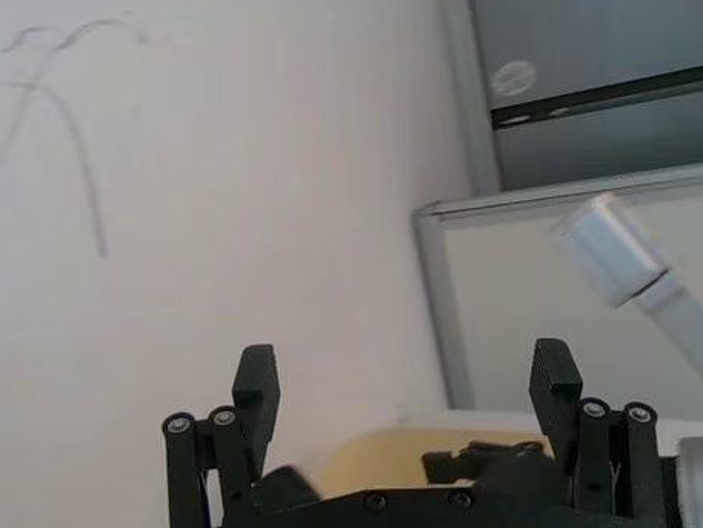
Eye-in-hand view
depth order the surface at (309,436) vs the surface at (82,279) - farther: the surface at (309,436)
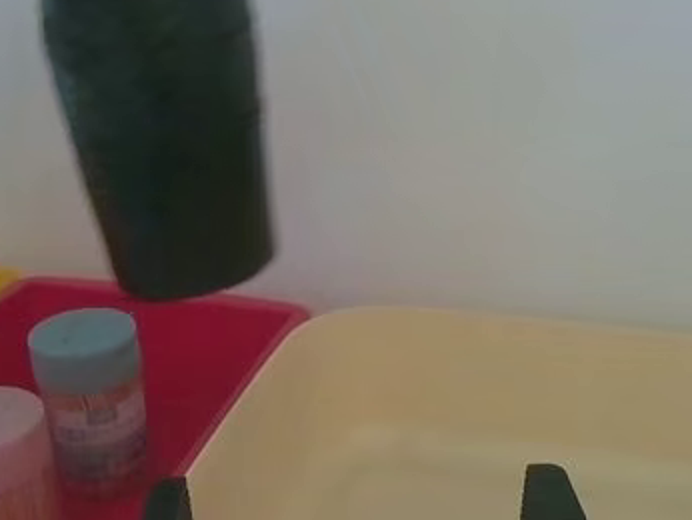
depth order the surface at (215,41) vs the surface at (643,393) - farther: the surface at (643,393)
